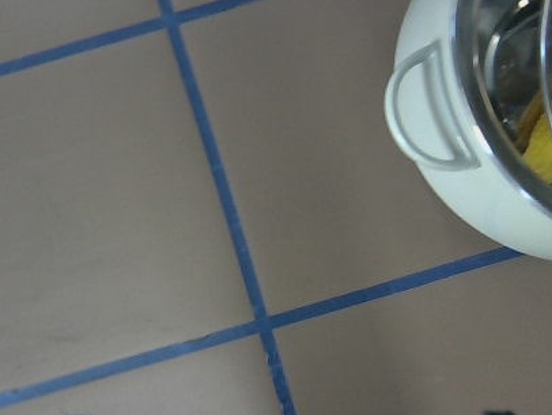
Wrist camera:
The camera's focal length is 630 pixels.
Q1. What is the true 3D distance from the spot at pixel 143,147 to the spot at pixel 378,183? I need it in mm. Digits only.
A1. 177

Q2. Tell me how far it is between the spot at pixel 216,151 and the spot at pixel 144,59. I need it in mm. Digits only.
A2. 89

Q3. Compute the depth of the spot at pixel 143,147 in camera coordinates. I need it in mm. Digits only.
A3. 464

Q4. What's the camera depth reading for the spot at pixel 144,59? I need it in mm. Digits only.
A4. 467

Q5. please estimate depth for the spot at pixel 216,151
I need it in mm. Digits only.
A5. 467

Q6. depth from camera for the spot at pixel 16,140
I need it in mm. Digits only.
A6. 460

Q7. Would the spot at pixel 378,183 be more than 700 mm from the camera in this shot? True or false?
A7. false

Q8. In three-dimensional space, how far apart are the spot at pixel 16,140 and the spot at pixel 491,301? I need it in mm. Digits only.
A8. 372

